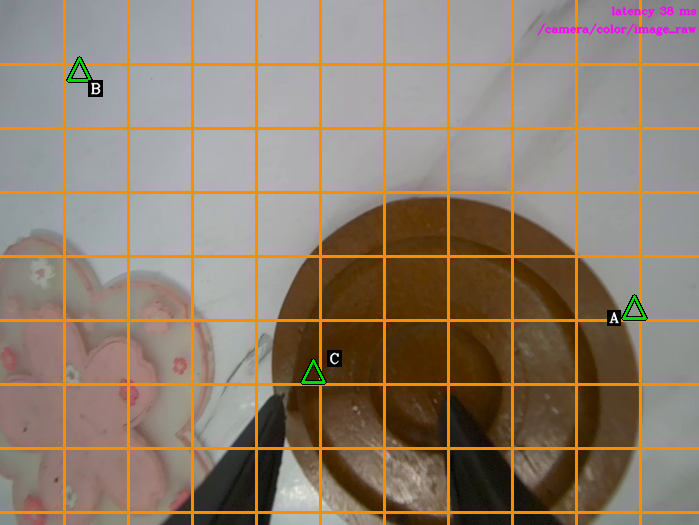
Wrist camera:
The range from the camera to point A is 8 centimetres.
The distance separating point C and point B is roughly 15 centimetres.
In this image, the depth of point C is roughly 10 centimetres.
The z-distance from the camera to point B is 12 centimetres.
